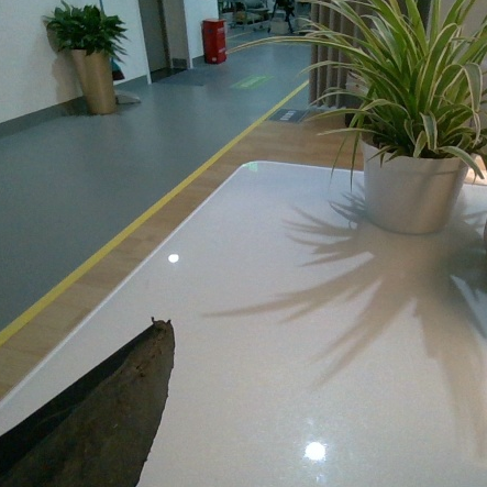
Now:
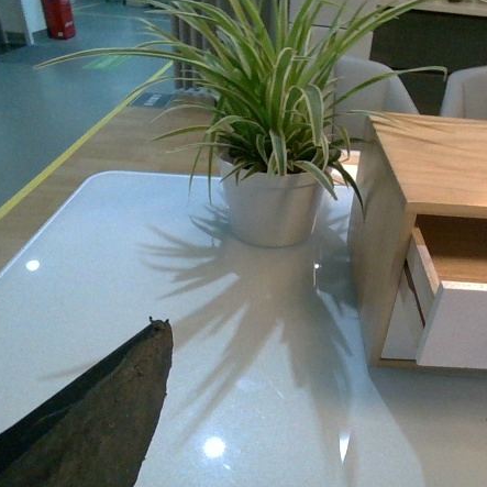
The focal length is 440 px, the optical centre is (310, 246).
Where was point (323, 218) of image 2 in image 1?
[459, 212]
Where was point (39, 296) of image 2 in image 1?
[200, 253]
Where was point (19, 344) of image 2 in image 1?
[185, 288]
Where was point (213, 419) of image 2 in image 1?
[347, 371]
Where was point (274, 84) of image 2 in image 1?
[426, 69]
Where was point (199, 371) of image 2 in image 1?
[335, 329]
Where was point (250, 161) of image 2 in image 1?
[394, 145]
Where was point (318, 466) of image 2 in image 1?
[448, 428]
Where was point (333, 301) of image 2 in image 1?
[468, 287]
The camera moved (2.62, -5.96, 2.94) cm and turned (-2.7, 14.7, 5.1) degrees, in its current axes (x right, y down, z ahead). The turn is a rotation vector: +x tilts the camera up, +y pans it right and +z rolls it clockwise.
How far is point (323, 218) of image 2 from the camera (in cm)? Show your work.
In image 1: (459, 212)
Lens distortion: small
Corrected for the turn = (459, 212) rotated by (2.7, -14.7, -5.1) degrees = (337, 186)
Parallax in y = 186 - 218 = -32 px
Pixels from centre = 186 - 246 = -60 px
Depth = (focal length * move down - pixels from centre * move ahead) / parallax = (440 * (-5.96) - (-60) * 2.94) / (-32) = (-2622.4 - (-176.4)) / (-32) = -2446 / (-32) = 76.4 cm
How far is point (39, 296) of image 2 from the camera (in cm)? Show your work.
In image 1: (200, 253)
Lens distortion: small
Corrected for the turn = (200, 253) rotated by (2.7, -14.7, -5.1) degrees = (69, 248)
Parallax in y = 248 - 296 = -48 px
Pixels from centre = 248 - 246 = 2 px
Depth = (focal length * move down - pixels from centre * move ahead) / parallax = (440 * (-5.96) - 2 * 2.94) / (-48) = (-2622.4 - 5.88) / (-48) = -2628.28 / (-48) = 54.8 cm
